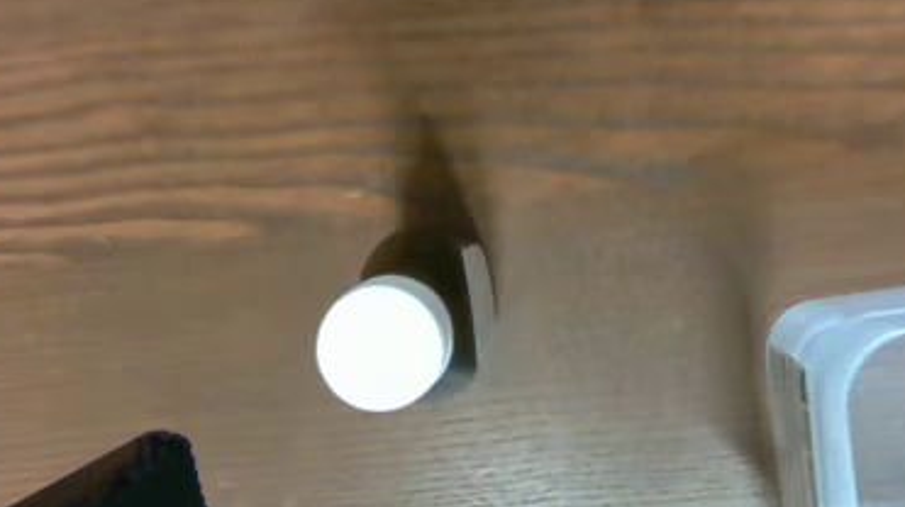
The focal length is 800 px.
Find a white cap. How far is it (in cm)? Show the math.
Pixel: (386, 332)
Edge pixels: (318, 343), (452, 343)
Apparent size = 452 - 318 = 134 px
Real size ≈ 3.1 cm
Depth = focal length · real size / apparent size = 800 · 3.1 / 134 = 18.5 cm
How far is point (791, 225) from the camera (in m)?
0.30
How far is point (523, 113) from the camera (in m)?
0.30
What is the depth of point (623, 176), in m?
0.30
